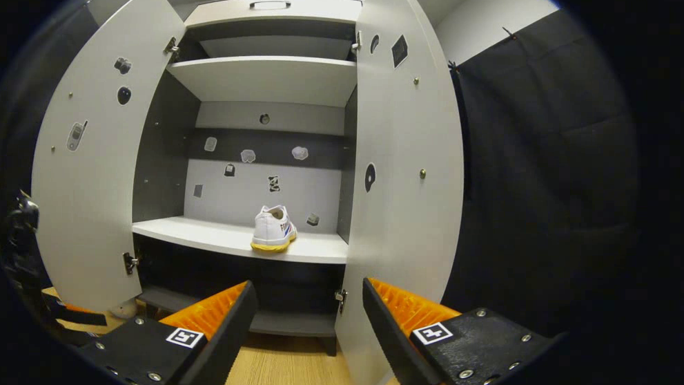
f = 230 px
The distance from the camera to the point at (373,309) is 0.123 meters.
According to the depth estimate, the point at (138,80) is 0.245 meters from the camera.
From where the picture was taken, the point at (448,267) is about 0.135 meters away.
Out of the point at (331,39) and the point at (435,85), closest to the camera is the point at (435,85).
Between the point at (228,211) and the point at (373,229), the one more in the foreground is the point at (373,229).
